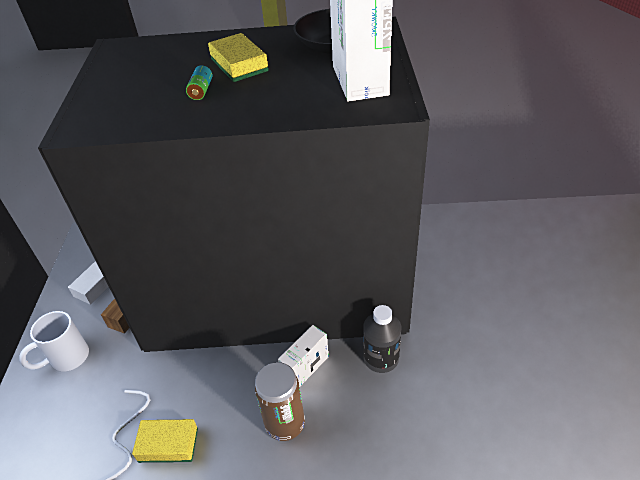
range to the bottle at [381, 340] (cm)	90.1
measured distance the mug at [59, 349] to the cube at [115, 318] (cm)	11.0
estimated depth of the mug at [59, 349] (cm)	96.4
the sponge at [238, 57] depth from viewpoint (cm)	79.0
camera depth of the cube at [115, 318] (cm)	103.5
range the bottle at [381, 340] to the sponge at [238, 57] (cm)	49.1
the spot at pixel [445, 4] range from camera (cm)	346.5
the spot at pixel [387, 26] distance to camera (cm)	67.6
